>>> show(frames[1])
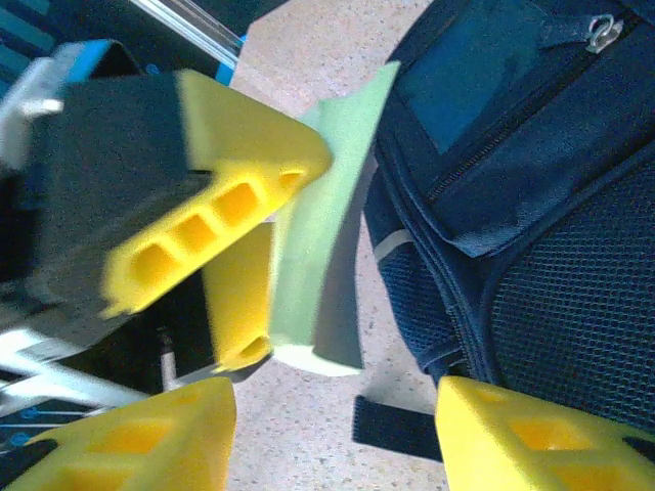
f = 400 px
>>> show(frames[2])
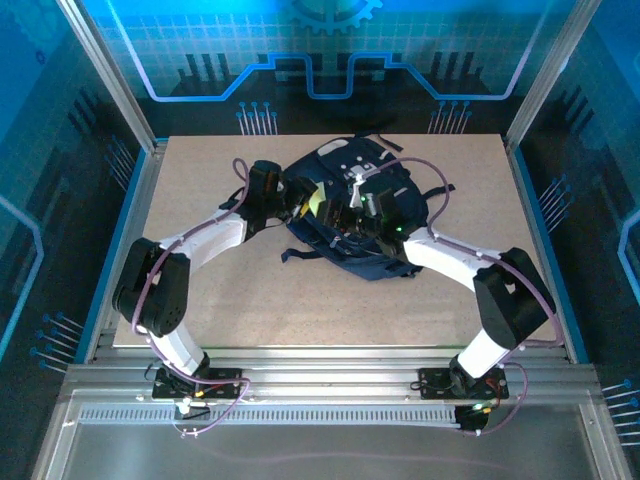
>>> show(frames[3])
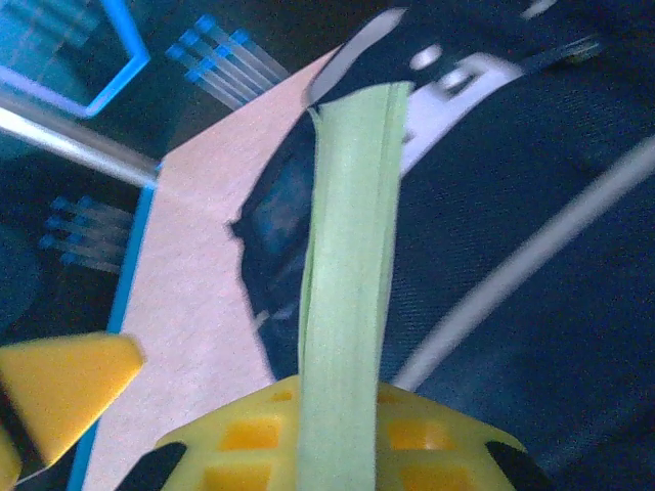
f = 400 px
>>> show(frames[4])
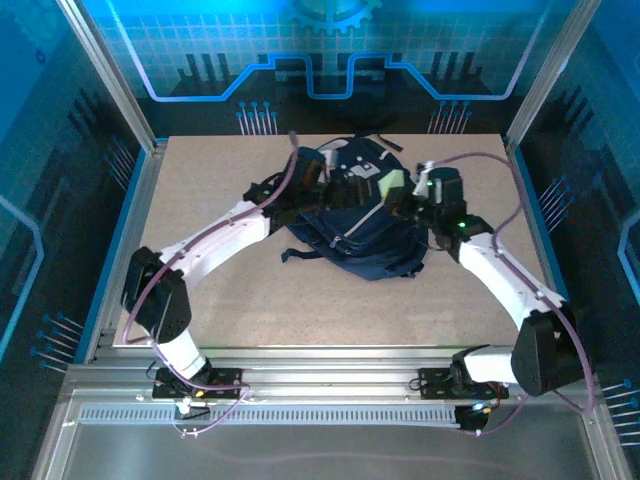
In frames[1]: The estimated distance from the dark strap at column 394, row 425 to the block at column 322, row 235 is 0.19 metres.
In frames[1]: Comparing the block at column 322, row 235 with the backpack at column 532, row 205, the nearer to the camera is the block.
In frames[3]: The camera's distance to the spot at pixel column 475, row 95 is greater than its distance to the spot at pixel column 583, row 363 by 0.10 metres.
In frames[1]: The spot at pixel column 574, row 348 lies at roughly 0.12 metres from the camera.
